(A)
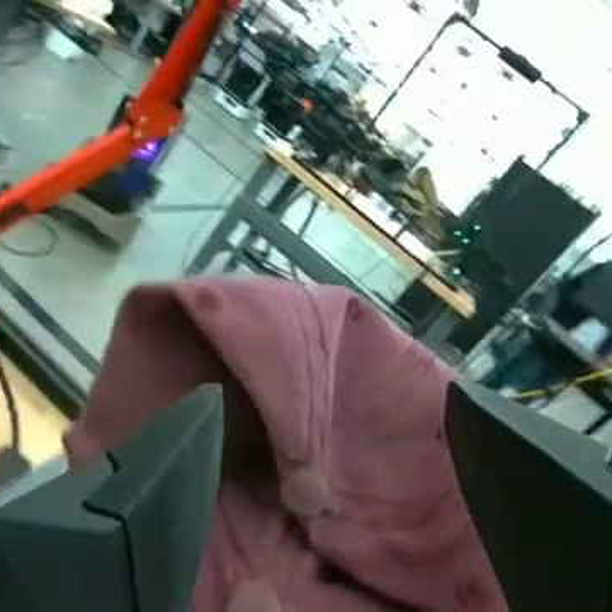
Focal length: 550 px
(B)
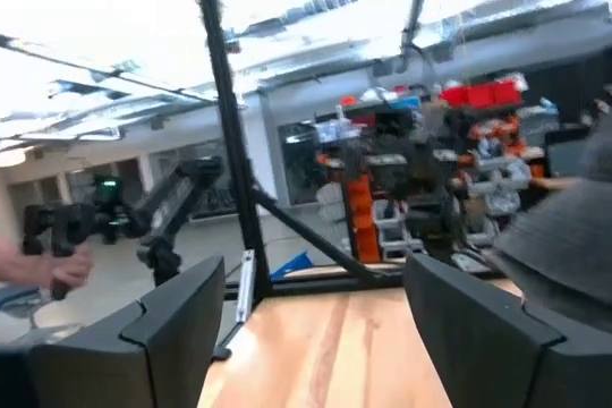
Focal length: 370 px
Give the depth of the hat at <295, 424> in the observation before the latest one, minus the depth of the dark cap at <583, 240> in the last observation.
-4.5 cm
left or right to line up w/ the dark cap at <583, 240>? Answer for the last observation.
right
